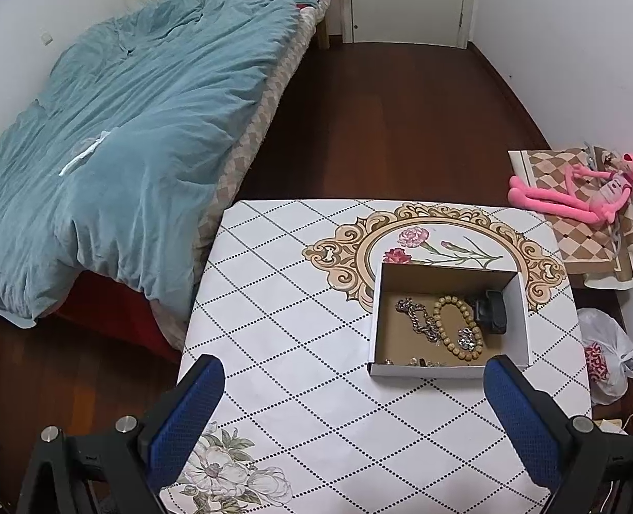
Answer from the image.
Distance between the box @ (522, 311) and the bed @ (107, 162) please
About 60.2 cm
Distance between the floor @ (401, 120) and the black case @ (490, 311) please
About 123.8 cm
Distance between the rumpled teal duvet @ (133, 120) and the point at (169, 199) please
About 19.8 cm
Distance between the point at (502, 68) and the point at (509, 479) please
About 198.2 cm
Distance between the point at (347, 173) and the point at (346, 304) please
About 85.4 cm
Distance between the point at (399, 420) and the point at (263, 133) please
About 66.5 cm
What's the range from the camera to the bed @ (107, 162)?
About 39.4 cm
